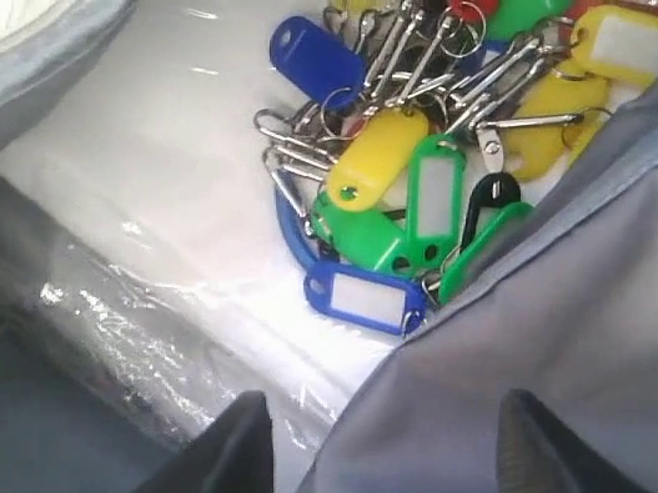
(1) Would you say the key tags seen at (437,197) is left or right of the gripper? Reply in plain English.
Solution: To line up with the key tags seen at (437,197), the gripper must shift right.
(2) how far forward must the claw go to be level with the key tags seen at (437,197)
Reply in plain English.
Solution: The approach depth from the fingertips to the key tags seen at (437,197) is about 118 mm.
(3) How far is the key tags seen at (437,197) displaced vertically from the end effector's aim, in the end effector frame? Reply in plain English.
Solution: In the end effector frame, the vertical misalignment between the approach axis and the key tags seen at (437,197) is 19 mm up.
